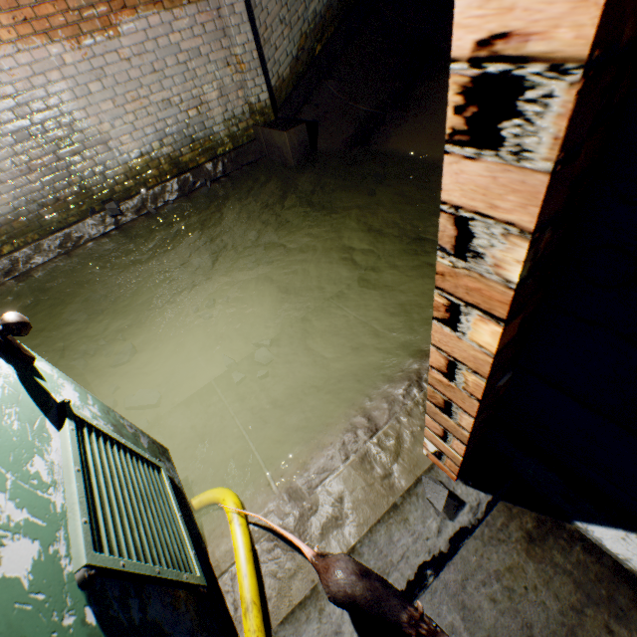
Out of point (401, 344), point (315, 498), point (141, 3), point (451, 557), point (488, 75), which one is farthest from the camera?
point (141, 3)

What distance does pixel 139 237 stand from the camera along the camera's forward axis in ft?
13.9

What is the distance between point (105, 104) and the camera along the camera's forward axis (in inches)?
146

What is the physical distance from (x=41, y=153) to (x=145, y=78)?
4.88 feet

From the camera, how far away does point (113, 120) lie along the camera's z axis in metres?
3.83

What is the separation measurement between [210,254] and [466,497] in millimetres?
3561

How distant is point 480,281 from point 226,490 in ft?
5.35

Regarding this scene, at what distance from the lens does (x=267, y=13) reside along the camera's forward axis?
4.23 m

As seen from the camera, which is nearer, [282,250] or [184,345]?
[184,345]

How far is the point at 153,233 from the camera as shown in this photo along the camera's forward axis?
14.0 feet

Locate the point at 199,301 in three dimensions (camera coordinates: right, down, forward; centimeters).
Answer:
(-134, -20, 358)

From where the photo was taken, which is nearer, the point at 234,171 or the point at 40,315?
the point at 40,315

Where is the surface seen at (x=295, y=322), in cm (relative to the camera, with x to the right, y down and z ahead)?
(-21, 4, 286)

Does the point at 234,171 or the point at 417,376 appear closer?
the point at 417,376

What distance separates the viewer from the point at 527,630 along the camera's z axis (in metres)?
1.12

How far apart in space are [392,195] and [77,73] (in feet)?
12.3

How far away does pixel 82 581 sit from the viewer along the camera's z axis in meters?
0.74

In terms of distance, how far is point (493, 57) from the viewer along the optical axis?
0.43m

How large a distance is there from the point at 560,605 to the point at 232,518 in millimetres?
1324

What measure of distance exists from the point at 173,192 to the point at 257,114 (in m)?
1.63

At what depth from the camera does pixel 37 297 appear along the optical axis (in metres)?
3.79

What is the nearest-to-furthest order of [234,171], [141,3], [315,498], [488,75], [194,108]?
[488,75] < [315,498] < [141,3] < [194,108] < [234,171]

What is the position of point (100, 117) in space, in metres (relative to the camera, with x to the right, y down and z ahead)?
(-2.57, -2.36, 3.74)
